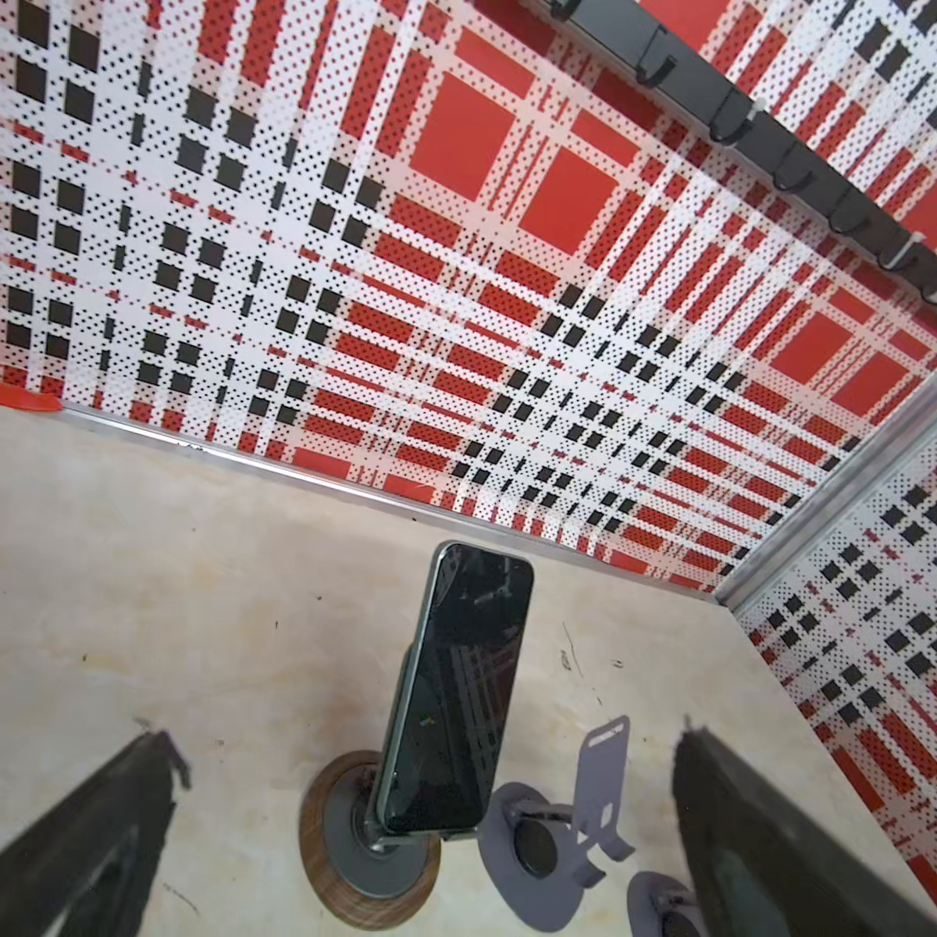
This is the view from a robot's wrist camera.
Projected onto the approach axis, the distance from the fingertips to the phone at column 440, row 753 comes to 12.7 cm.
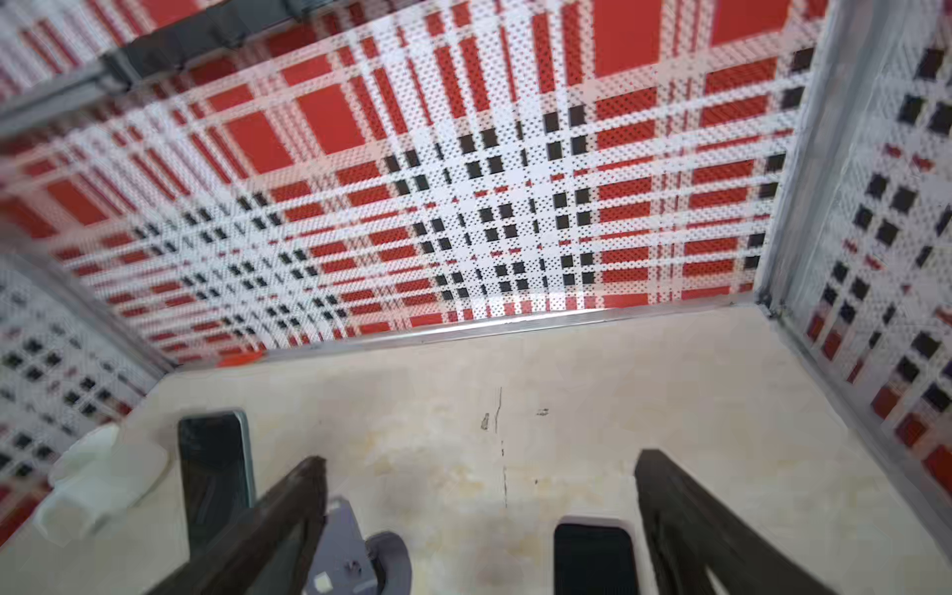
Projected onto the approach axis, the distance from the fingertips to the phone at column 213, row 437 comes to 16.4 cm.
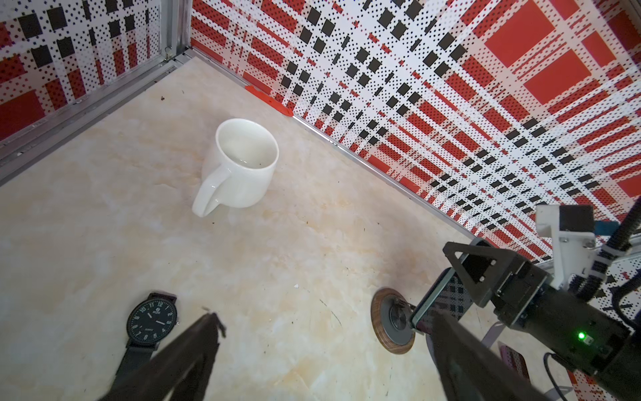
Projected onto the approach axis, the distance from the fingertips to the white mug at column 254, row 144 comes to 26.4 cm.
